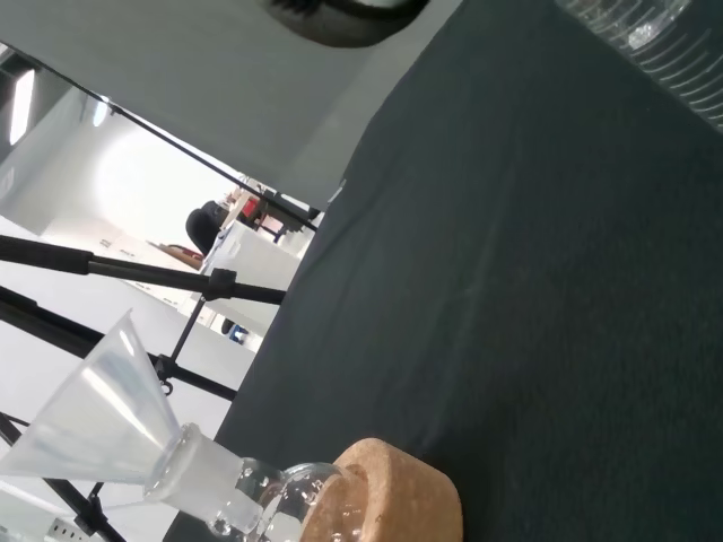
1. How far is the funnel at (101, 412) from the surface at (98, 117), in cm? Reply in plain English.
The straight-line distance between the funnel at (101, 412) and the surface at (98, 117) is 725.0 cm.
2. At what distance from the camera does the funnel at (101, 412) appear, in cm? Reply in plain English.
The funnel at (101, 412) is at a depth of 19.9 cm.
3. From this vantage point, how far off is the surface at (612, 128), in cm? Reply in plain English.
The surface at (612, 128) has a depth from the camera of 28.7 cm.
4. How far is the surface at (687, 402) from where the picture was taken, in cm? Reply in plain English.
The estimated depth of the surface at (687, 402) from the camera is 16.8 cm.
5. Need the closer of the surface at (698, 219) and the surface at (98, 117) to the camera. Reply in plain English.
Of the surface at (698, 219) and the surface at (98, 117), the lower depth value goes to the surface at (698, 219).
6. Please report the distance between the lens and the surface at (156, 306). (Unit: cm) Reply in plain English.
From where the picture was taken, the surface at (156, 306) is about 268.7 cm away.
7. Let me check the distance from the surface at (687, 402) to the surface at (87, 178). (Unit: cm) Reply in plain English.
Going straight from the surface at (687, 402) to the surface at (87, 178) covers 704.9 cm.
8. Tell me the distance between the camera and the surface at (400, 454). (Unit: cm) Reply in plain English.
The range from the camera to the surface at (400, 454) is 23.5 cm.
